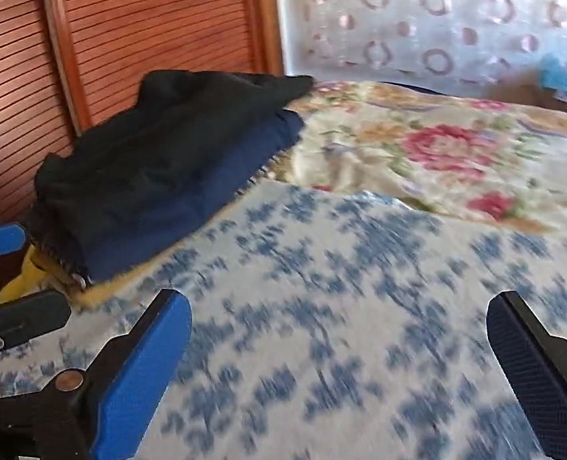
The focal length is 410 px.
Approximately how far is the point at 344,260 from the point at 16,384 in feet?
0.927

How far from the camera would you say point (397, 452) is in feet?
0.644

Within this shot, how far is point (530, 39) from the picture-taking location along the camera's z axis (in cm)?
151.3

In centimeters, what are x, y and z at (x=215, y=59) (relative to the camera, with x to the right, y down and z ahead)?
(-20.3, -48.0, 113.8)

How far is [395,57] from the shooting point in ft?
6.342

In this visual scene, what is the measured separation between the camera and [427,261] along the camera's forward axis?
12.26 inches

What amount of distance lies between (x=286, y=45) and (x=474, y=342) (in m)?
2.272

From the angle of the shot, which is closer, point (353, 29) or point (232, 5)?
point (232, 5)

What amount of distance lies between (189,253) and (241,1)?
3.506ft

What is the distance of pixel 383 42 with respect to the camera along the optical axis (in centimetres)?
192.3

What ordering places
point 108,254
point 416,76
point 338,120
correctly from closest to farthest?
point 108,254, point 338,120, point 416,76

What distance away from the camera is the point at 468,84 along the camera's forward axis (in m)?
1.805

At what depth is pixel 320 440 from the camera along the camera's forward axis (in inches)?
8.27

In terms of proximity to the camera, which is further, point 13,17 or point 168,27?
point 168,27

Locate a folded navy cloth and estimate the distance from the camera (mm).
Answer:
[181, 190], 359 mm

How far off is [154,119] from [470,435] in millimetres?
366

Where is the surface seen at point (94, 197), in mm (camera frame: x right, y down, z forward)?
(-161, -24, 334)

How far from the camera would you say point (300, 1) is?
6.656 ft
